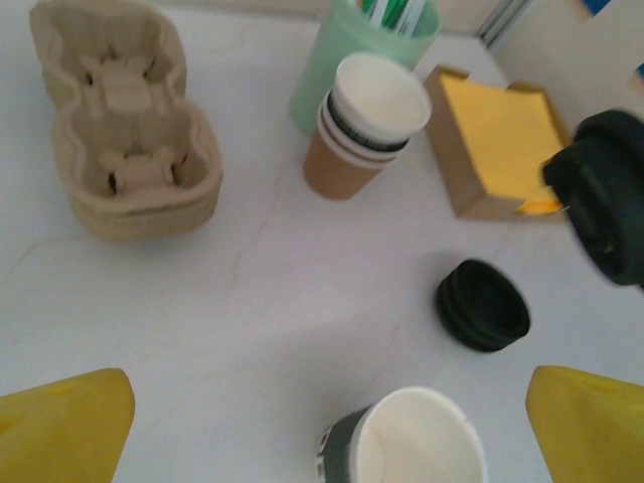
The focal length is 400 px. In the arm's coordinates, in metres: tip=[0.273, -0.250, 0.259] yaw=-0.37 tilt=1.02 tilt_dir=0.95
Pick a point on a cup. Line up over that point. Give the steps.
Cup: pixel (415, 437)
Where the gripper would land: (205, 442)
Offset right in the image ≈ 0.141 m
Offset up in the image ≈ 0.003 m
Image right, in the arm's axes = (cos(yaw), sin(yaw)) = (cos(-0.37), sin(-0.37)) = (0.932, -0.362)
Image up, in the arm's axes = (-sin(yaw), cos(yaw)) = (0.362, 0.932)
Move = offset right · image right + offset up · image up = 0.141 · (0.932, -0.362) + 0.003 · (0.362, 0.932) = (0.132, -0.048) m
New position = tip + move = (0.273, -0.250) + (0.132, -0.048) = (0.405, -0.298) m
Distance to move = √(0.132² + (-0.048)²) = 0.140 m
Lined up before the move (within 0.02 m)? 0.140 ≥ 0.02, so no
